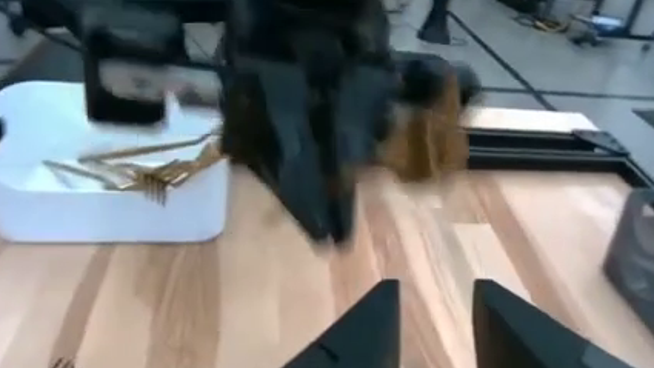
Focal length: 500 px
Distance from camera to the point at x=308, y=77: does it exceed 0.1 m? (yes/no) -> Yes
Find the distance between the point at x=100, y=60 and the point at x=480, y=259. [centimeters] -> 36.0 cm
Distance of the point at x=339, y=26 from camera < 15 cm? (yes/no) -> No
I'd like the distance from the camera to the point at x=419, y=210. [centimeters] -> 51.8 cm
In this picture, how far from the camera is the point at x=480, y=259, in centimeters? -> 45.8 cm
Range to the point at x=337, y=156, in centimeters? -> 21.9 cm
